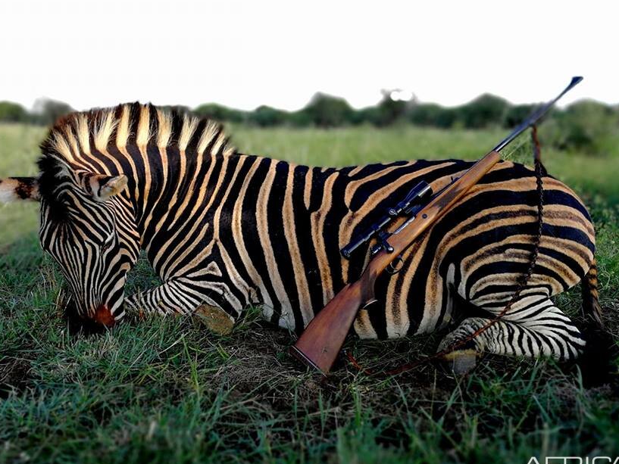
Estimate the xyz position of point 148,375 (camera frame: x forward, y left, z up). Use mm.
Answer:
(3155, 1000, -892)

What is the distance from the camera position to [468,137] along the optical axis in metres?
12.3

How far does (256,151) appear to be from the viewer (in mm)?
10502

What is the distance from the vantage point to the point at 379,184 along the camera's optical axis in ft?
11.7

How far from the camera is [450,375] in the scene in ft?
10.4

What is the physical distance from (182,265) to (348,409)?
1533 millimetres

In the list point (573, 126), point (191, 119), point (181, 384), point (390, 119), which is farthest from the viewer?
point (390, 119)

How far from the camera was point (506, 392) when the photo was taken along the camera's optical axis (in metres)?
2.88

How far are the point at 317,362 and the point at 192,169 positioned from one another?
1704mm

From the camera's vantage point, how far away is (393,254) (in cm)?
317

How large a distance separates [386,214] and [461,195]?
1.60 feet

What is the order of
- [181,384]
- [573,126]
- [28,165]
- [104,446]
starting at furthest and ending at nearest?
[573,126] → [28,165] → [181,384] → [104,446]

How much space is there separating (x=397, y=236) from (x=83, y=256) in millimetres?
1997

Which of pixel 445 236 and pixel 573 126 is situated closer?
pixel 445 236

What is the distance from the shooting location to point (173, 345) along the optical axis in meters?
3.39

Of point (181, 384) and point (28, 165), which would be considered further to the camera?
point (28, 165)

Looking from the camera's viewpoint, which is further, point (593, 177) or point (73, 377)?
point (593, 177)

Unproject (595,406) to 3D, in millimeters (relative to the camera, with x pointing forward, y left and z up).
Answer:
(2663, -1492, -910)

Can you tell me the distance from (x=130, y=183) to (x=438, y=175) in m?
2.12

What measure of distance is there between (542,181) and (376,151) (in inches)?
295

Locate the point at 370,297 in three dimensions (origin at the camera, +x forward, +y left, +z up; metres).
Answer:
(3.16, -0.38, -0.40)

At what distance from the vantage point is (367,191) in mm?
3563

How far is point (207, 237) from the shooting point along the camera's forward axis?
11.8 ft
